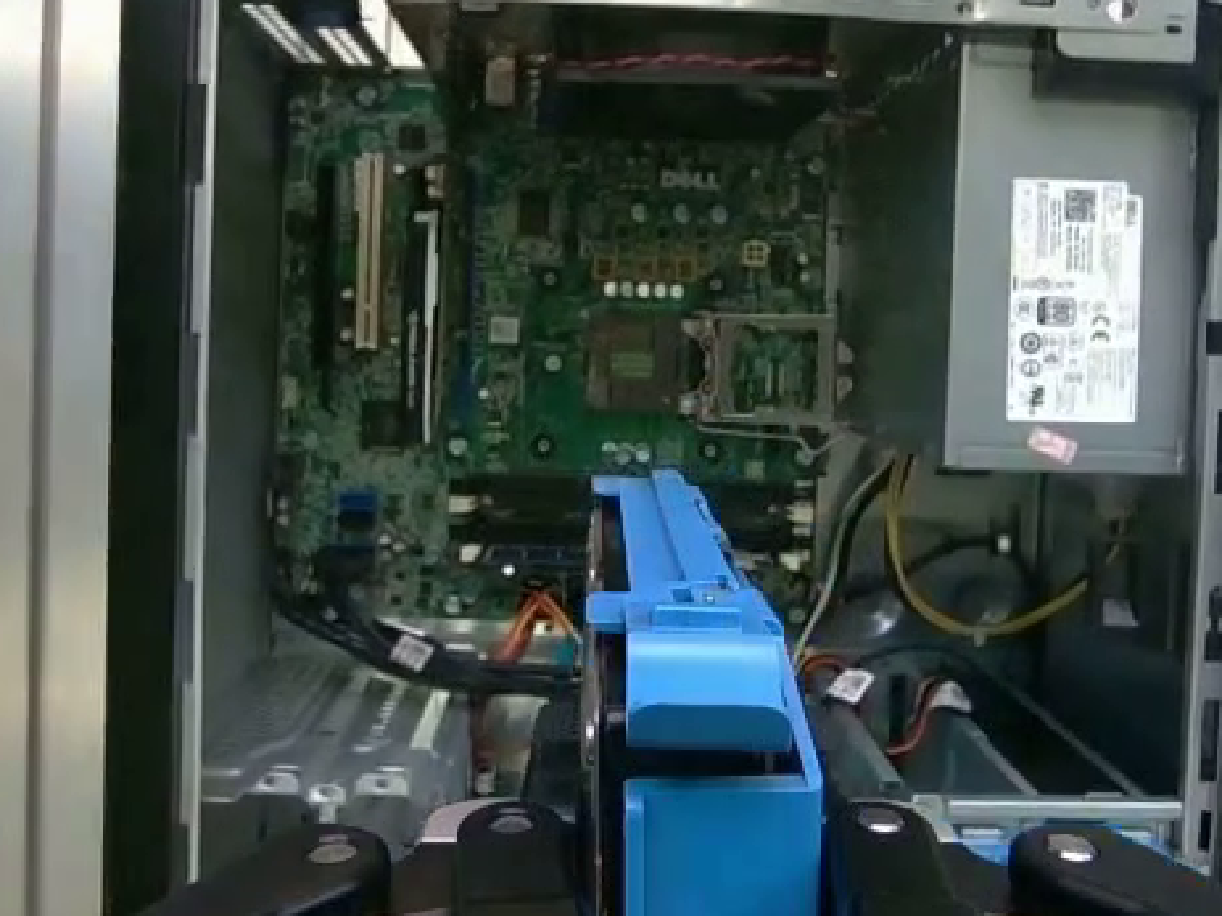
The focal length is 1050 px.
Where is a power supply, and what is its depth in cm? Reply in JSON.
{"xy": [1038, 128], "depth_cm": 33.4}
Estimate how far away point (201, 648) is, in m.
0.323
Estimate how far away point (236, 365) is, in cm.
40.8
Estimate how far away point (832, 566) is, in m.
0.475
